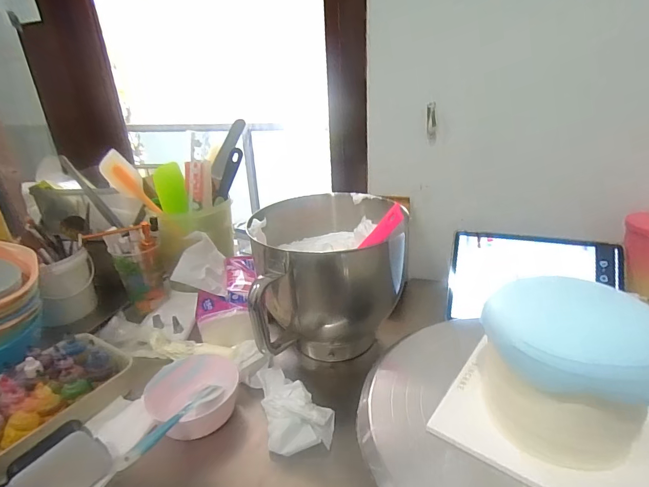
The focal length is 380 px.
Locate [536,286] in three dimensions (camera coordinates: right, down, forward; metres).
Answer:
(0.159, 0.032, 0.287)

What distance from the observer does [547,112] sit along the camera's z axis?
30.99 inches

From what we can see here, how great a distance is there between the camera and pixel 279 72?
126.7cm

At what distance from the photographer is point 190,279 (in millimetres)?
573

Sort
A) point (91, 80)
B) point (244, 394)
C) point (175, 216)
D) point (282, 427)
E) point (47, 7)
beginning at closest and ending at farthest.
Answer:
point (282, 427) < point (244, 394) < point (175, 216) < point (47, 7) < point (91, 80)

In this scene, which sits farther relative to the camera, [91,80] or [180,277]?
[91,80]

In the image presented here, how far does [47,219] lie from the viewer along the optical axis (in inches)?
32.27

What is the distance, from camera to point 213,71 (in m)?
1.181

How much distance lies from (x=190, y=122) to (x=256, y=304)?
90.3 cm

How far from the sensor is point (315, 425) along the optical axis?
46.1cm

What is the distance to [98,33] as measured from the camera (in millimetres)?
975

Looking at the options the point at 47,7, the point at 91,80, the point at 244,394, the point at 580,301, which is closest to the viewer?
the point at 580,301

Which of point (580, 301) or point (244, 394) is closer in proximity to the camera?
point (580, 301)

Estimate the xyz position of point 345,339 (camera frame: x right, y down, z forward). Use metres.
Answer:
(0.033, 0.150, 0.599)

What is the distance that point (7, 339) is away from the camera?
0.581 m

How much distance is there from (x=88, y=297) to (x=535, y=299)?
2.608 ft

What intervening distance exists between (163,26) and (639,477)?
1.297m

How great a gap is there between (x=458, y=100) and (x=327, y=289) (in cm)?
49.1

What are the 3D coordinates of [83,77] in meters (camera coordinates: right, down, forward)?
(-0.613, -0.422, 0.974)

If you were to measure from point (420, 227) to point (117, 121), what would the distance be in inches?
33.88

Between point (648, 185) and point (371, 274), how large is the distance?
0.635 metres

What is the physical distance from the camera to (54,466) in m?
0.398

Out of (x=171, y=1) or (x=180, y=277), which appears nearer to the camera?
(x=180, y=277)
